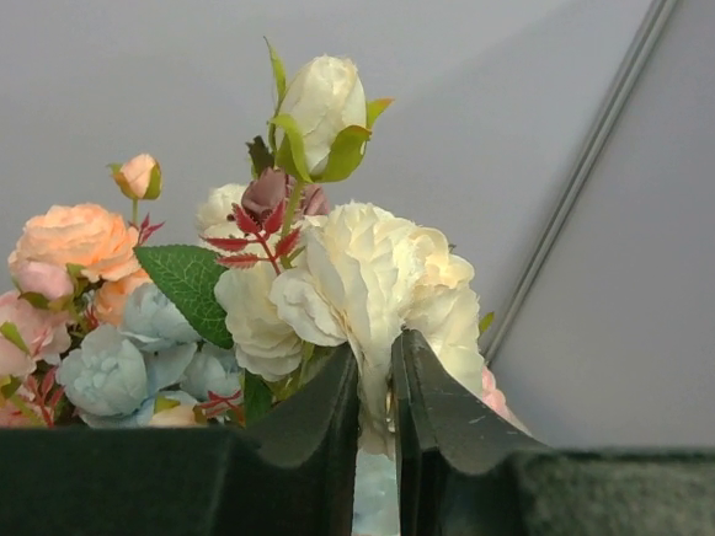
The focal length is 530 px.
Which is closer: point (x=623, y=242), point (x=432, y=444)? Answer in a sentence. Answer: The closer one is point (x=432, y=444).
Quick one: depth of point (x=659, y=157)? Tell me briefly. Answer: Roughly 89.1 centimetres.
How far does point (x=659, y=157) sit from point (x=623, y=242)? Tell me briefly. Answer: About 15.8 centimetres.
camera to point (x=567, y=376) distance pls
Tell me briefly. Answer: Maybe 104.2 centimetres.
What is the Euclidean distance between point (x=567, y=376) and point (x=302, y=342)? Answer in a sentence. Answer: I'd say 101.2 centimetres.
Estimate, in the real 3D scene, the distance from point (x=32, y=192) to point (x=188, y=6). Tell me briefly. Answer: Best guess: 28.2 centimetres.
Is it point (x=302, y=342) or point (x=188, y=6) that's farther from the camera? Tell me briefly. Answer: Probably point (x=188, y=6).
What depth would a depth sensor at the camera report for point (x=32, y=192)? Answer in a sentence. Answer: It's roughly 63.7 centimetres from the lens.
